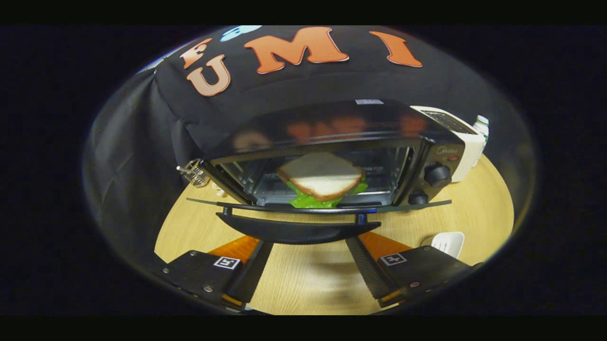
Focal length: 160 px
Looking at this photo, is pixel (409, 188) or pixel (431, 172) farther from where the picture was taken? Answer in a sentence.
Checking pixel (409, 188) against pixel (431, 172), the farther from the camera turns out to be pixel (409, 188).
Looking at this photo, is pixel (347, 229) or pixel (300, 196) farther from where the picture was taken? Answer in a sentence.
Checking pixel (347, 229) against pixel (300, 196), the farther from the camera turns out to be pixel (300, 196).
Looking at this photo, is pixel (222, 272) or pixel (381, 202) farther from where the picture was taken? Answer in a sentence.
Checking pixel (222, 272) against pixel (381, 202), the farther from the camera turns out to be pixel (381, 202).
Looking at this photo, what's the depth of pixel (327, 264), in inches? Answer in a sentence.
By my estimate, pixel (327, 264) is 8.8 inches from the camera.
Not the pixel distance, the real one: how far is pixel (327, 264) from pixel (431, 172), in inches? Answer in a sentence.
As the crow flies, pixel (327, 264) to pixel (431, 172) is 8.8 inches.
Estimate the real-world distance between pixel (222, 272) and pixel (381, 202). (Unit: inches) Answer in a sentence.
The distance of pixel (222, 272) from pixel (381, 202) is about 10.3 inches.
